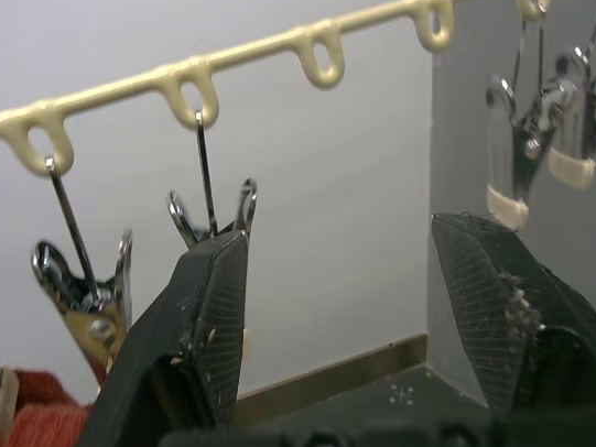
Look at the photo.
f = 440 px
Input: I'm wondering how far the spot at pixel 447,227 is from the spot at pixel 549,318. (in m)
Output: They're about 0.035m apart.
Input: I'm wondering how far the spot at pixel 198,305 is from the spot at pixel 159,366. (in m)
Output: They're about 0.011m apart.
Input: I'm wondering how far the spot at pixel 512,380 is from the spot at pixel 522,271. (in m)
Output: They're about 0.018m apart.
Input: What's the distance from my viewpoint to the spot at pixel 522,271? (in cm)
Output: It's 7.1cm away.
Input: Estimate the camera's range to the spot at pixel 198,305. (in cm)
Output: Around 7.1cm.
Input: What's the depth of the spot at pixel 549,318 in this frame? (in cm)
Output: It's 6.3cm away.
